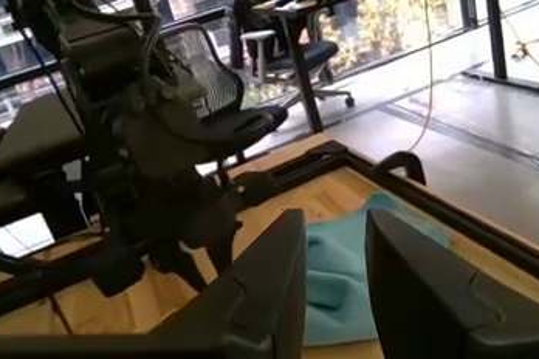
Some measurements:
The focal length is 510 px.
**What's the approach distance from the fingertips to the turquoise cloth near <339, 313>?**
335 mm ahead.

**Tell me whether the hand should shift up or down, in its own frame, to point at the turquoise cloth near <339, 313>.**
The gripper should go down.

